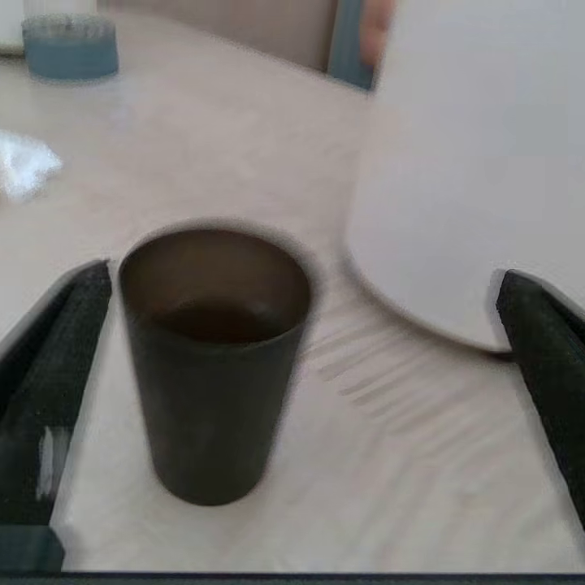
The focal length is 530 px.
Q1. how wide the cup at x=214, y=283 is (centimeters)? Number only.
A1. 6.6

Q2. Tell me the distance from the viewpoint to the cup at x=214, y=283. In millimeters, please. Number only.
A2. 247

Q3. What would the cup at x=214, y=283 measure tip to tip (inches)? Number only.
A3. 5.0

